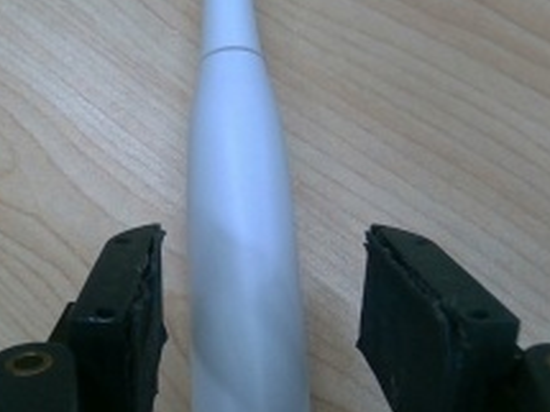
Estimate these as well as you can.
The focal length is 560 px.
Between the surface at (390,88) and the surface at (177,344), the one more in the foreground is the surface at (177,344).
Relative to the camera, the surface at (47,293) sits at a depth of 13.3 centimetres.
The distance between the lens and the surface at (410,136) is 15.0 centimetres.
